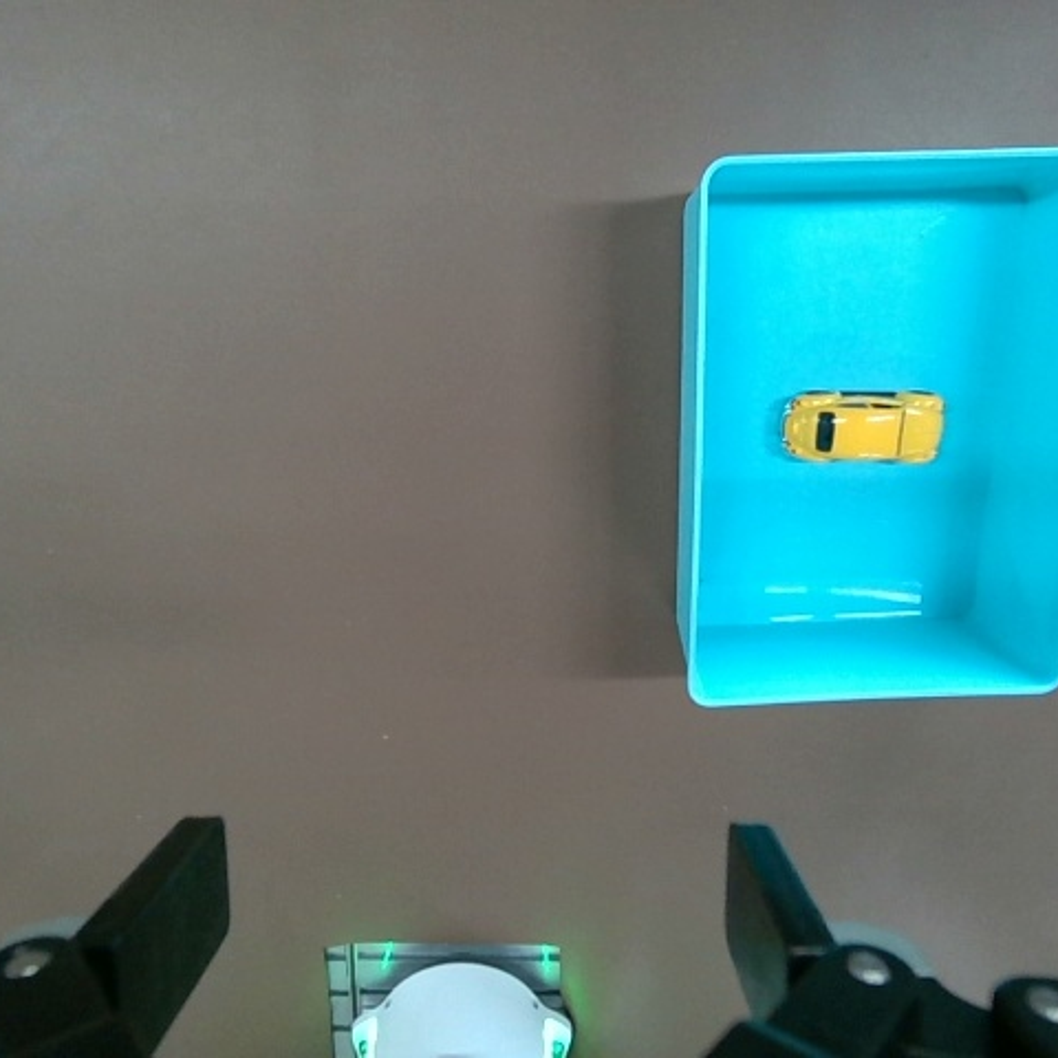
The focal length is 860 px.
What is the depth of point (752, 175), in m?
0.483
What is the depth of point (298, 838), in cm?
67.4
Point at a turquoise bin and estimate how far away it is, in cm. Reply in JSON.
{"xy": [968, 276], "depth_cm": 55.7}
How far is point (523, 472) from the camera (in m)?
0.590
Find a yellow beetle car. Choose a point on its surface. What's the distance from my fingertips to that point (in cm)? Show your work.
Where the fingertips would meet: at (484, 843), depth ≈ 16.4 cm
Yellow beetle car: at (880, 428), depth ≈ 55.5 cm
Ahead = object depth − fingertip depth = 55.5 − 16.4 = 39.1 cm
Right of the fingertips ≈ 23.2 cm
Down from the fingertips ≈ -12.7 cm
Distance = √(ahead² + right² + down²) = √(39.1² + 23.2² + (-12.7)²) = 47.2 cm
